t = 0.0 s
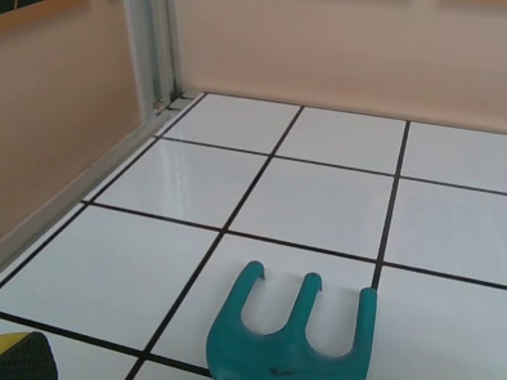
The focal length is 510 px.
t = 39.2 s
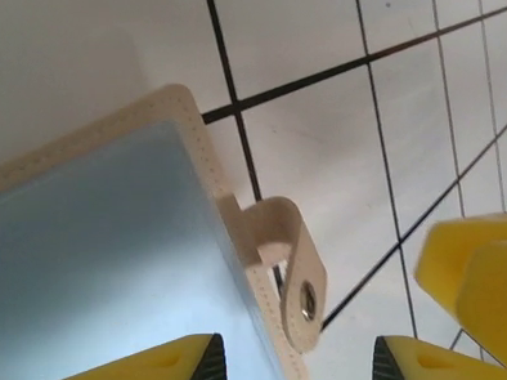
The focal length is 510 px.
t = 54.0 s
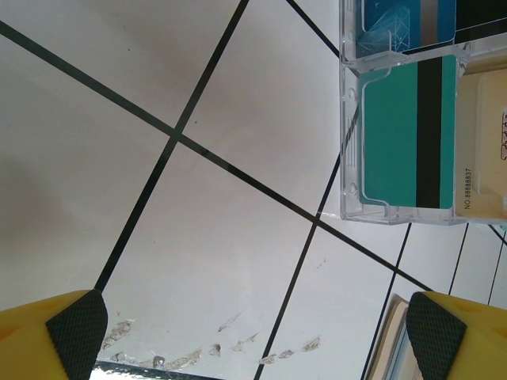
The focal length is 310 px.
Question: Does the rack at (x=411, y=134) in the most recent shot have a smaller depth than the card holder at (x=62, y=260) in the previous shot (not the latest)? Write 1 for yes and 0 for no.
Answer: 0

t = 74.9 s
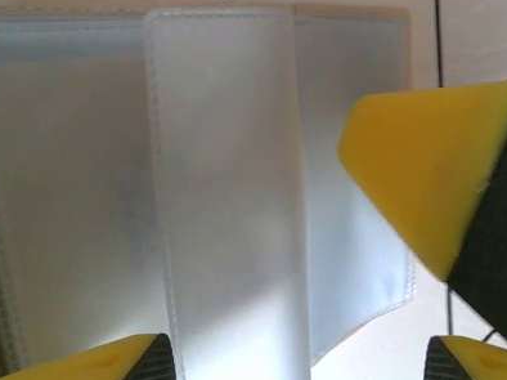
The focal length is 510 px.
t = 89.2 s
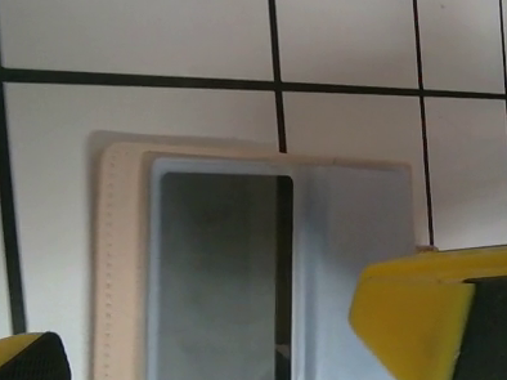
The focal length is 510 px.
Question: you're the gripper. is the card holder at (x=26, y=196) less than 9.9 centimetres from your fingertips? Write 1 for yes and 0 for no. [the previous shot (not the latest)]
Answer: 1

